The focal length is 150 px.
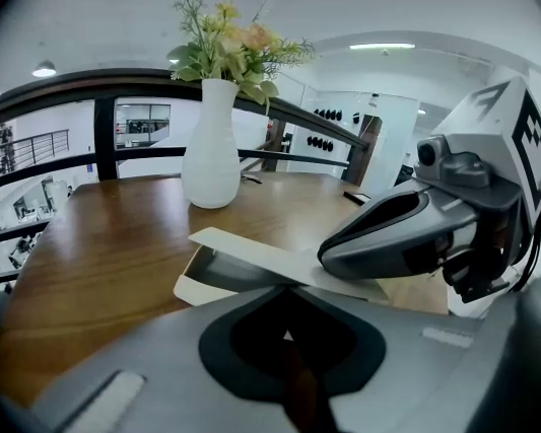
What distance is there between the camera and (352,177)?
1261mm

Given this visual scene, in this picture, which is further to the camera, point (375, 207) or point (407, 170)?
point (407, 170)

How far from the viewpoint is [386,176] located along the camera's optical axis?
2.520 meters

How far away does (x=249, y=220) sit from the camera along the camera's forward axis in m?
0.246

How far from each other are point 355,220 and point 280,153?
644 millimetres

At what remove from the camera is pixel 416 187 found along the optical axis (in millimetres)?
87

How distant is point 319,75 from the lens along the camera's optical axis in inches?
112.88

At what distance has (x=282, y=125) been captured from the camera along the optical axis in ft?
6.860

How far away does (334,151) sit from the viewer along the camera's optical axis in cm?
329.7

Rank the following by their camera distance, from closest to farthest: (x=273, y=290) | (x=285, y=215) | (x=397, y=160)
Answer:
(x=273, y=290), (x=285, y=215), (x=397, y=160)

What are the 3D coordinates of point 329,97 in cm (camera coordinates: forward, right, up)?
(301.6, 139.3, 293.8)

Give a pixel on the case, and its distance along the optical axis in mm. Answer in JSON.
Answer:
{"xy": [223, 261], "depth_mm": 159}

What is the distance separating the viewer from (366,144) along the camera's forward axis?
112.3 cm

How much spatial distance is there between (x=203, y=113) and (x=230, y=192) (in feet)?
0.437

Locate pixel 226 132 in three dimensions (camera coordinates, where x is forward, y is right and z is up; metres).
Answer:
(0.218, -0.070, 0.131)

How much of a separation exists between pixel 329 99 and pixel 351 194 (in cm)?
397.5

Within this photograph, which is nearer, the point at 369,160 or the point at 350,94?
the point at 369,160

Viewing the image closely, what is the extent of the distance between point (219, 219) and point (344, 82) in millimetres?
4261
